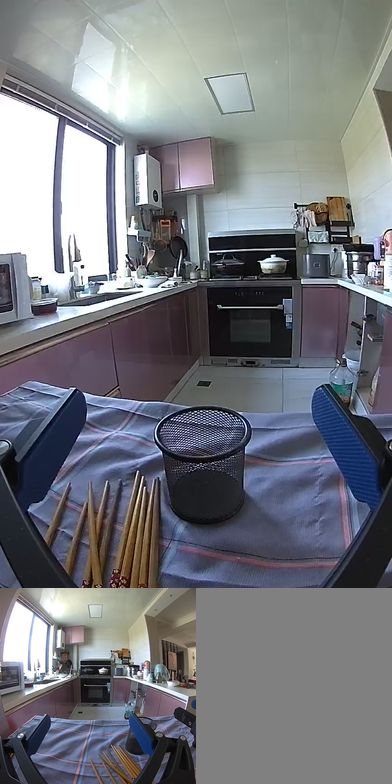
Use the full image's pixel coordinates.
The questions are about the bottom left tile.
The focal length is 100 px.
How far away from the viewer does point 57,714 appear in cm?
113.3

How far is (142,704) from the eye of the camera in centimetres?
168.8

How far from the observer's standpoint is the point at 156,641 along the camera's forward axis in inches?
64.30

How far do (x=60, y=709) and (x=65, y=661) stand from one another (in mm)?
1822

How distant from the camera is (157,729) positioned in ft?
1.111

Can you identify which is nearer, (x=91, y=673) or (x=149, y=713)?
(x=149, y=713)

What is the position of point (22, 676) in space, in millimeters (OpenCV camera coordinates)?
(-651, -88, 662)

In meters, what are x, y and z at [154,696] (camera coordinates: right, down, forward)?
(0.749, 0.138, 1.135)

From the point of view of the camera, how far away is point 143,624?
5.540 feet

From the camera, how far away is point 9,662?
0.504 m

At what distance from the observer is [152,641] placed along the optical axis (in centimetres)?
163.5

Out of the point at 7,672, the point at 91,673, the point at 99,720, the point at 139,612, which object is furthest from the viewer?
the point at 91,673

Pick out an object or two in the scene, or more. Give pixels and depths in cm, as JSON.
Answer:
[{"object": "table", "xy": [65, 736], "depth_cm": 31.3}]

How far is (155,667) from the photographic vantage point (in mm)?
1600

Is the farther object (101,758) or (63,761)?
(101,758)

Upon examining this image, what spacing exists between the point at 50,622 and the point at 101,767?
8.850 feet

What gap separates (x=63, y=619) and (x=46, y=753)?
8.930 feet

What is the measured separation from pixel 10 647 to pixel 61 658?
1722 mm
